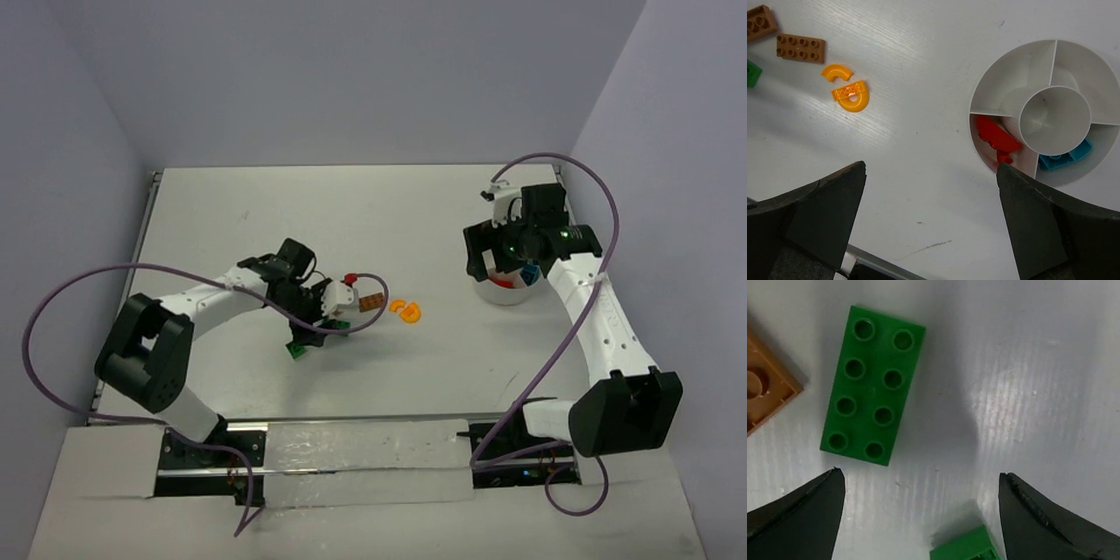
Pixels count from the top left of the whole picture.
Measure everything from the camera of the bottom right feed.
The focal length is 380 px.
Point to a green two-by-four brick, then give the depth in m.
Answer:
(872,384), 0.162 m

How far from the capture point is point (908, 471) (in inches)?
7.08

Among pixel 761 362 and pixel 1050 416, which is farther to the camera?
pixel 1050 416

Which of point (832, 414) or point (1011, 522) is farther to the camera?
point (832, 414)

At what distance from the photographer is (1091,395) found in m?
0.176

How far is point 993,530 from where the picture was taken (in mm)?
192

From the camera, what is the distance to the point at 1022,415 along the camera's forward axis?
176 mm

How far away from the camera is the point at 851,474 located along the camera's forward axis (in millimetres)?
179

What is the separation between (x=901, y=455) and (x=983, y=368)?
5.5cm

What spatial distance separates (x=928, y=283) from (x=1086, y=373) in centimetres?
8.2

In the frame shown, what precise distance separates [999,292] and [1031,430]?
2.53 inches

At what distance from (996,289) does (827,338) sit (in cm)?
7.5

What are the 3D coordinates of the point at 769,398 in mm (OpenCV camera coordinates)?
(-69, -9, 160)

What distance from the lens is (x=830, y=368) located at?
16.5cm

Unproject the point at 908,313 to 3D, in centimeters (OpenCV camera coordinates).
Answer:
(-1.1, -4.5, 16.1)

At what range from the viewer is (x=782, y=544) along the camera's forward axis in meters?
0.091

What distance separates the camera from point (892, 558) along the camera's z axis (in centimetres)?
19.2

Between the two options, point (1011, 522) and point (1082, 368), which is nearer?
point (1011, 522)
